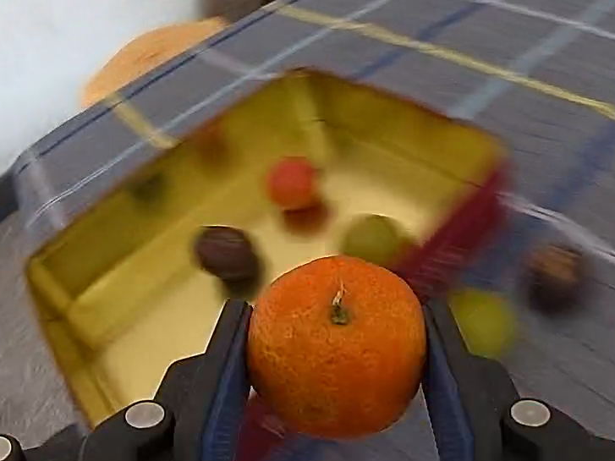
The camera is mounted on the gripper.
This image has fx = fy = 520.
Which way would a fan aimed from the red fruit at pixel (293, 182) at the green fruit at pixel (486, 319) push the air, right or left as seen by the camera?
right
If an ultrasonic sensor beside the lens pinged both, which echo would return last: the green fruit at pixel (486, 319) or the red fruit at pixel (293, 182)?
the red fruit
Between the claim that the red fruit at pixel (293, 182) is further left than the green fruit at pixel (486, 319) and the claim that the green fruit at pixel (486, 319) is further left than the red fruit at pixel (293, 182), which is correct, the second claim or the first claim?
the first claim
If both were identical tools, which would look larger to this wrist camera, the red fruit at pixel (293, 182) or the green fruit at pixel (486, 319)?
the green fruit
